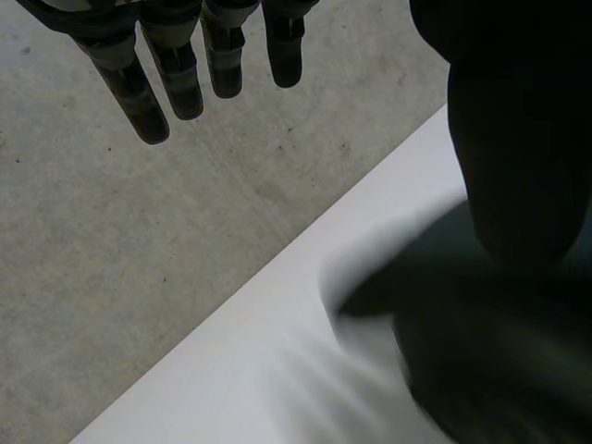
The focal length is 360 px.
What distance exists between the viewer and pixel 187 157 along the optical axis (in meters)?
0.62

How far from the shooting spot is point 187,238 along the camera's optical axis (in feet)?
2.05

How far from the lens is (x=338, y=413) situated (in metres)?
0.29

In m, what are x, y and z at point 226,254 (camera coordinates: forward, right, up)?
(0.652, -0.127, -0.053)

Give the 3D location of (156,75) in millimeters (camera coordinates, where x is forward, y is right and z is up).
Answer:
(587, -228, 244)

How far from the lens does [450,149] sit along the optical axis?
57.8cm

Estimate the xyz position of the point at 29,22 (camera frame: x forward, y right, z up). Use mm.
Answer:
(523, -388, 294)

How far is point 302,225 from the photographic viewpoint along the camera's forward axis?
70.7 cm

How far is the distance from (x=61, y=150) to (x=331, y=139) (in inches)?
18.25

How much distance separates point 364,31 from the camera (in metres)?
0.73

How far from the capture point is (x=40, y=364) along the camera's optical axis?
1.806 ft

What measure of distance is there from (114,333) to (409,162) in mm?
579

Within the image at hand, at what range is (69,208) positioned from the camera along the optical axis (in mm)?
554

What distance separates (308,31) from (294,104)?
144mm

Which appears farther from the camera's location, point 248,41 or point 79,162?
point 248,41

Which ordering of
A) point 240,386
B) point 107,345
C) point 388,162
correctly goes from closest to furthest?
point 240,386
point 107,345
point 388,162

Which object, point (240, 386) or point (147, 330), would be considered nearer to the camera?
point (240, 386)

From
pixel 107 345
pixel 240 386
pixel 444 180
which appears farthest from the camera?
pixel 107 345

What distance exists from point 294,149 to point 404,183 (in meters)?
0.22

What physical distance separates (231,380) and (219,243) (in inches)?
10.89

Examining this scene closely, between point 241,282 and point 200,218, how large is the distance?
13.8 centimetres

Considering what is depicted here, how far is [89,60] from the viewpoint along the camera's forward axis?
0.55 metres
